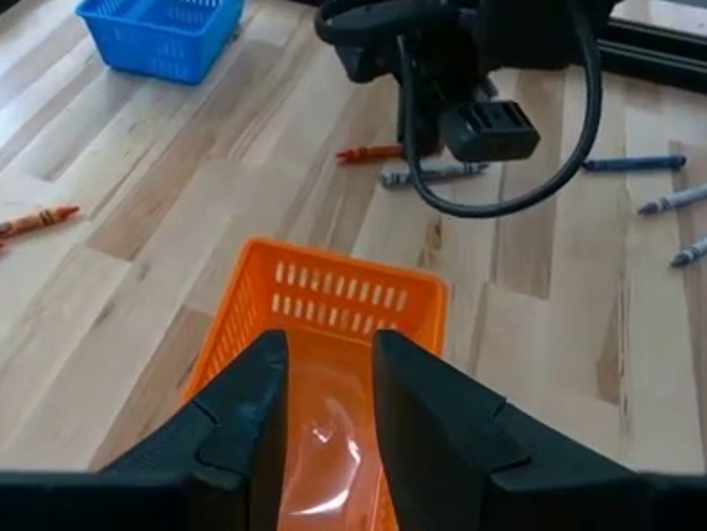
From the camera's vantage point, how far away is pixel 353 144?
47.5cm

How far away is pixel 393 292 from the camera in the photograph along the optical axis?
331mm

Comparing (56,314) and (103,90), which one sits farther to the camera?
(103,90)

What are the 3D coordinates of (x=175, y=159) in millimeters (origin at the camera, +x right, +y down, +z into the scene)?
(-138, -82, 436)

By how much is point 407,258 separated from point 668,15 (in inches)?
19.47

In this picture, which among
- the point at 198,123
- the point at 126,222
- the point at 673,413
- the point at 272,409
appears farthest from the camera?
the point at 198,123

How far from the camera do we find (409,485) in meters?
0.08

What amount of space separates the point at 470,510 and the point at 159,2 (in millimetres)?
615

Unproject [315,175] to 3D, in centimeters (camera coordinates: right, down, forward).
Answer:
(-3.0, -6.9, 44.6)

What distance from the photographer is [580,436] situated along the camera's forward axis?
1.117 ft

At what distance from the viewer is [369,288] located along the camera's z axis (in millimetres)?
331

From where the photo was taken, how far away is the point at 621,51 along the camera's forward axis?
58.4cm

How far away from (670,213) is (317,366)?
30.7 centimetres

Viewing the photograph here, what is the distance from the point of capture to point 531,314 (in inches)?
15.38

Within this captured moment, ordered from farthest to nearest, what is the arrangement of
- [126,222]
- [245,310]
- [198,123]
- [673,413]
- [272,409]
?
[198,123], [126,222], [673,413], [245,310], [272,409]

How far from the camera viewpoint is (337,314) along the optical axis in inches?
13.62

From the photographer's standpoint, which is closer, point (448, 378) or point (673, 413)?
point (448, 378)

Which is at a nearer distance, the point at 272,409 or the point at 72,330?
the point at 272,409

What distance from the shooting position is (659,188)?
48.9 cm

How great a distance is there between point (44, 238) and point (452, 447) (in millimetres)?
375

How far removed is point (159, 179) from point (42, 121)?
12.1 centimetres

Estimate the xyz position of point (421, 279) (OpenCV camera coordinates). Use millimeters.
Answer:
(36, 8, 322)

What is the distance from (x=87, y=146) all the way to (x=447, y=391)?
42.9cm
